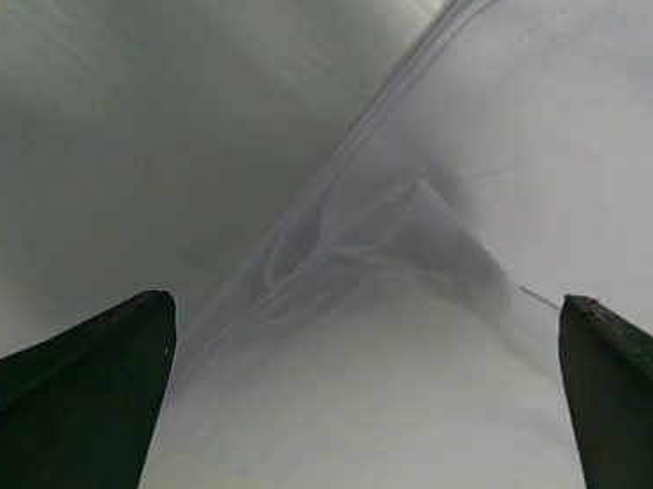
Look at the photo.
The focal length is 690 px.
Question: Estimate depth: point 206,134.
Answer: 7.0 inches

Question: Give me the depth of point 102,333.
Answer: 4.8 inches

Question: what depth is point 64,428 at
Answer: 4.2 inches

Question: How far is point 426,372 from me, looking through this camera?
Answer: 8.7 inches

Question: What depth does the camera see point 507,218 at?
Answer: 7.7 inches

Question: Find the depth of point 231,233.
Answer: 7.6 inches

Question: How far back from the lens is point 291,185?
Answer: 7.3 inches

